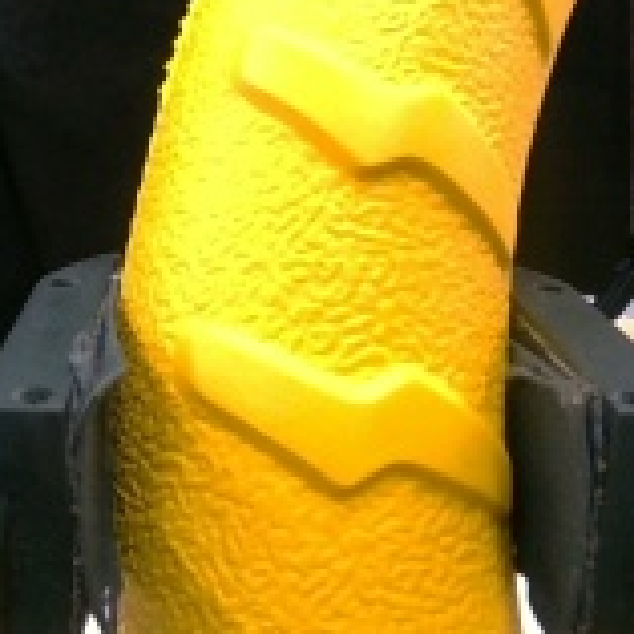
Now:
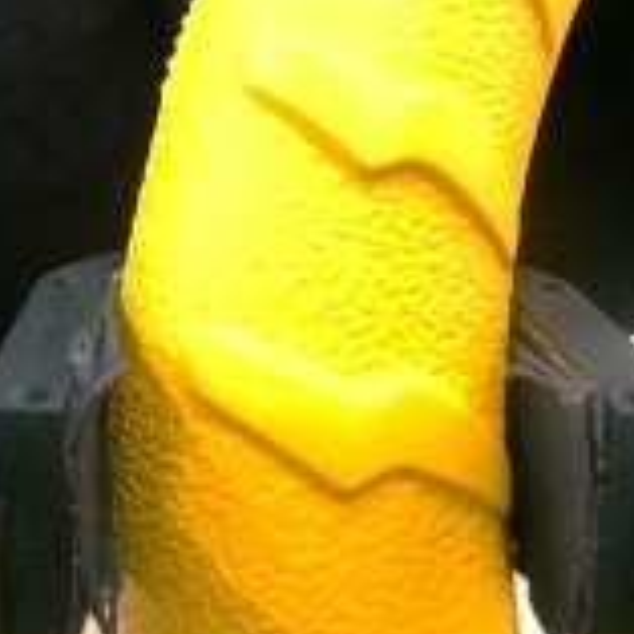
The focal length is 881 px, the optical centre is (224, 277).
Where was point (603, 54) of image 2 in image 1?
hidden
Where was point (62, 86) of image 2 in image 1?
out of view
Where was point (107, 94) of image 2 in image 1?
out of view
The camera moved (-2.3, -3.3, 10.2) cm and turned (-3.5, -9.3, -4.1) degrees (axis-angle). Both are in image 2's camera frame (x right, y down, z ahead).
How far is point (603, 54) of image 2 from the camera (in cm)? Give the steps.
Match in image 1: hidden, so can't triangulate
Depth by eye ≈ 119.4 cm
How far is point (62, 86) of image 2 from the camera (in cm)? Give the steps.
Match in image 1: out of view, so can't triangulate
Depth by eye ≈ 110.0 cm
